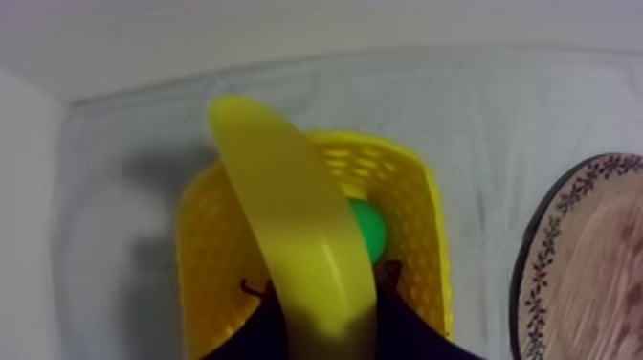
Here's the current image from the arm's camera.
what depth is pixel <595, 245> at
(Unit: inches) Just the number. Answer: 13.4
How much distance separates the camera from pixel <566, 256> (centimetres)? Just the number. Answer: 34.2
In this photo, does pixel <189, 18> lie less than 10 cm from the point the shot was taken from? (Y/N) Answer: N
